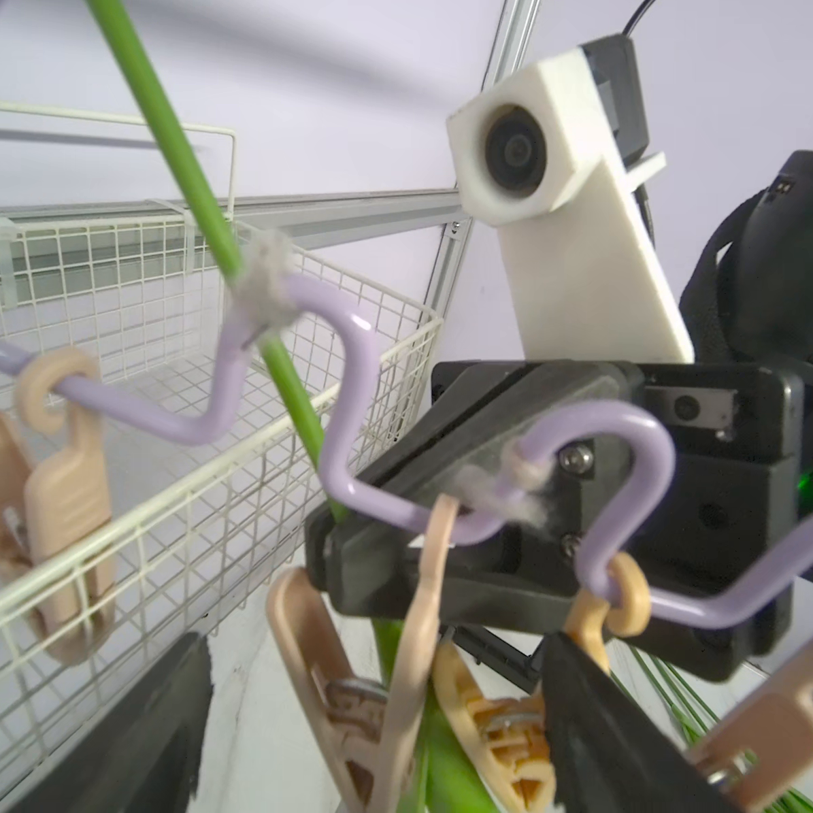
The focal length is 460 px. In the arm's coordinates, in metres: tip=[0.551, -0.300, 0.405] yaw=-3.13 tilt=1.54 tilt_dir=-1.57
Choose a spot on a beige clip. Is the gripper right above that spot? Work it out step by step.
Beige clip: at (361, 690)
Going straight down, the gripper lands at: (381, 657)
Error right in the image ≈ -0.004 m
Error up in the image ≈ -0.007 m
Image right, in the arm's axes = (cos(yaw), sin(yaw)) = (cos(-3.13), sin(-3.13)) = (-1.000, -0.012)
Image up, in the arm's axes = (-sin(yaw), cos(yaw)) = (0.012, -1.000)
Move = error right * image right + error up * image up = -0.004 * (-1.000, -0.012) + (-0.007) * (0.012, -1.000) = (0.004, 0.007) m
Goal = tip + move = (0.551, -0.300) + (0.004, 0.007) = (0.555, -0.293) m
Distance to move = sqrt(0.004^2 + 0.007^2) = 0.008 m
Lined up (within 0.02 m)? 0.008 < 0.02, so yes
